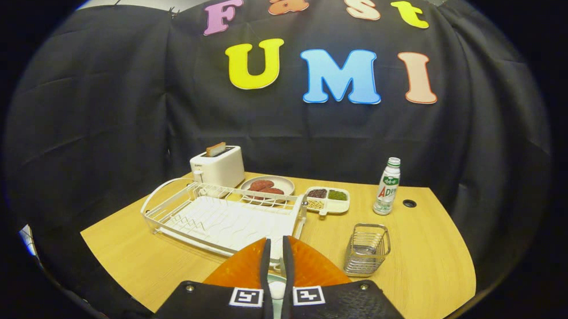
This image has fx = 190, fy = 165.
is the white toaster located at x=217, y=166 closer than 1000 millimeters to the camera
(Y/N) Y.
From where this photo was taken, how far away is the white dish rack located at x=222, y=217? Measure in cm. 50.7 centimeters.
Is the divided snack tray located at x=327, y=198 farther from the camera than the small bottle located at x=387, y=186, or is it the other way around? The divided snack tray.
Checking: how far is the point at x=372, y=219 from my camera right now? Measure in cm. 49.0 centimeters.
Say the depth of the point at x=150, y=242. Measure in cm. 37.1 centimeters.
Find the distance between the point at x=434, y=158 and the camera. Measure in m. 0.677 meters.
